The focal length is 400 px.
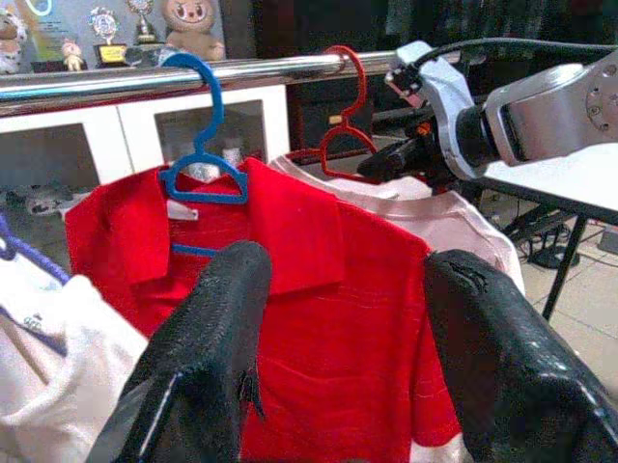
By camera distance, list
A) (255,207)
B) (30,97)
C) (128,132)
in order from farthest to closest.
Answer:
(128,132) > (255,207) > (30,97)

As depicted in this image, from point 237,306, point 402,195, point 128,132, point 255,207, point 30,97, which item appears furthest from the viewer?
point 128,132

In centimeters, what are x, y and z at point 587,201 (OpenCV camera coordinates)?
(37.3, -4.2, 53.5)

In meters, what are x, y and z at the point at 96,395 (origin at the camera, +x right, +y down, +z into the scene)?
(-0.130, 0.098, 0.234)

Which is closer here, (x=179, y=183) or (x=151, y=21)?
(x=179, y=183)

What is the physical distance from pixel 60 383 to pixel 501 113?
1.086ft

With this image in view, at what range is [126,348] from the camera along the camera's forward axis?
0.222 m

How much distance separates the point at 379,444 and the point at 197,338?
0.380m

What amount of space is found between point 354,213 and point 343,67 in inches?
5.60

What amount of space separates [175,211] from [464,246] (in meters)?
0.249

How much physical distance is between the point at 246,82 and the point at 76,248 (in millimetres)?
200

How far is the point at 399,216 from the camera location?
0.375m

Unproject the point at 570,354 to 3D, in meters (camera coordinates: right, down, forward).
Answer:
(0.040, 0.019, 0.061)

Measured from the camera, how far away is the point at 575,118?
249 mm

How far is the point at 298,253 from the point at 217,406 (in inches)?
9.49

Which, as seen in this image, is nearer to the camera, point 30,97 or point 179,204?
point 30,97

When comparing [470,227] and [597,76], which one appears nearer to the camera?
[597,76]

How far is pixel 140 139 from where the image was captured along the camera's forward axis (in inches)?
30.06

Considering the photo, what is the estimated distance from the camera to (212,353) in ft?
0.199

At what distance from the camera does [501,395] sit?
2.47 inches

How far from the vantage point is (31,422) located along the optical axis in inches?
9.34

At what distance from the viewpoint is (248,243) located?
0.322ft

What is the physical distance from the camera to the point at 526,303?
0.071 meters
